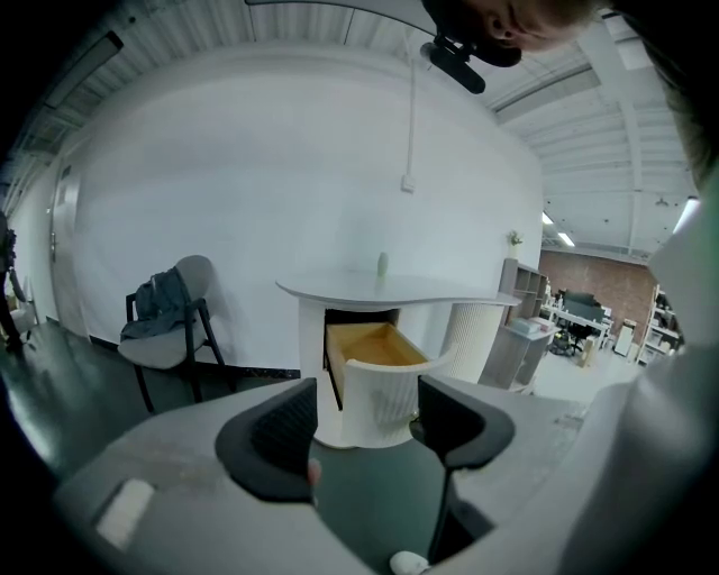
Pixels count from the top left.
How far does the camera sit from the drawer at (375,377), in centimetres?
23.5 cm
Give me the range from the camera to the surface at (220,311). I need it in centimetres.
82.0 cm
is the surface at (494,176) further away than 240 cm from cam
No
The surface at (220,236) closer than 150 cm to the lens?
Yes
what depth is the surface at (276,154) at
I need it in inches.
27.7 in
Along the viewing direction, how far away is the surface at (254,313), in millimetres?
877 mm
